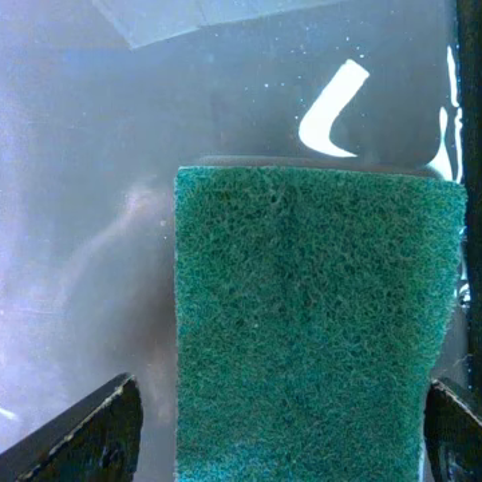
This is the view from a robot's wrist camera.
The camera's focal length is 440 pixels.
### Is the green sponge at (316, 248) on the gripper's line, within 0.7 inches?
Nope.

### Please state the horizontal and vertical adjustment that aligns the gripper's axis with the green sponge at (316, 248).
Right 0.3 inches, then up 1.3 inches.

